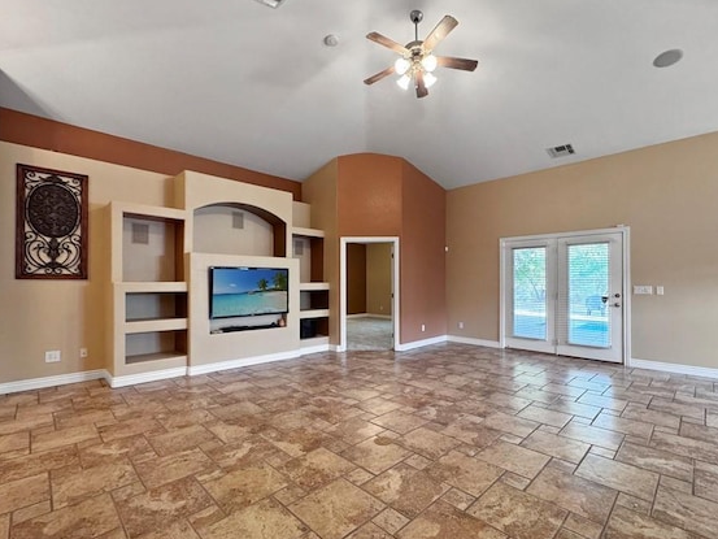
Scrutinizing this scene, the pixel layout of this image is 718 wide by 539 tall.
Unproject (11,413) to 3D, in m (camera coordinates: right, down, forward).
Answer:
(-3.40, 1.42, 3.59)

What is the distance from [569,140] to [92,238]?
22.6 ft

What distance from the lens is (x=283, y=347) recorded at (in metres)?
5.90

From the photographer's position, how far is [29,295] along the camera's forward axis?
4405mm

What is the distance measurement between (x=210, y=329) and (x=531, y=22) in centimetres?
537

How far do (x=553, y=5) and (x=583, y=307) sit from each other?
4300 mm

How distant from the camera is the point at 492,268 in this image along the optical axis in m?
6.83

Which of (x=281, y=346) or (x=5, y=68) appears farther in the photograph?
(x=281, y=346)

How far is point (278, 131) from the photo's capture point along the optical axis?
224 inches

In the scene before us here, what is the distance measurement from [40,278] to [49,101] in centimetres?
214

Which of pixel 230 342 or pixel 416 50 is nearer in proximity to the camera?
pixel 416 50

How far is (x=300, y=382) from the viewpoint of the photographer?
457 cm

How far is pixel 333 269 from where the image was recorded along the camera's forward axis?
21.7 feet

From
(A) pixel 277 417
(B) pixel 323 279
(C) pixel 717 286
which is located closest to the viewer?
(A) pixel 277 417

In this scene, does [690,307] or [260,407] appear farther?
[690,307]

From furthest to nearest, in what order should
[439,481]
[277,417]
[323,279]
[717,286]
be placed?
[323,279] > [717,286] > [277,417] > [439,481]

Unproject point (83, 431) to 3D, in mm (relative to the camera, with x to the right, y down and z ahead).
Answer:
(-2378, 1411, 3144)

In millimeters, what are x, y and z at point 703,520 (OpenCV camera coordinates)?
(1911, 1390, 1859)

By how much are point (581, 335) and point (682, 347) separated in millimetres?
1265

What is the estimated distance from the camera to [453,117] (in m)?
5.31

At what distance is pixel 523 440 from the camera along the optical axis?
2811 mm

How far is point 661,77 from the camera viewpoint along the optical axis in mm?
3951

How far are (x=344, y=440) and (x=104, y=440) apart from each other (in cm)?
197
